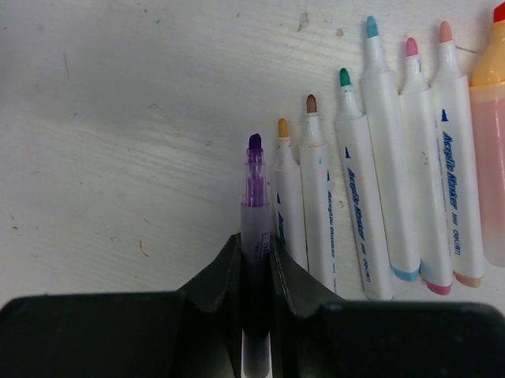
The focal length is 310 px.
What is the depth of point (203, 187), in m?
0.147
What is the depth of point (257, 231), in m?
0.115
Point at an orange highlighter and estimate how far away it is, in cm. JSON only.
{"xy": [491, 118], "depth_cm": 11.7}
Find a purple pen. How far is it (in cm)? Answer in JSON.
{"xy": [255, 181], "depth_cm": 11.7}
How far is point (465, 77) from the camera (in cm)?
11.5
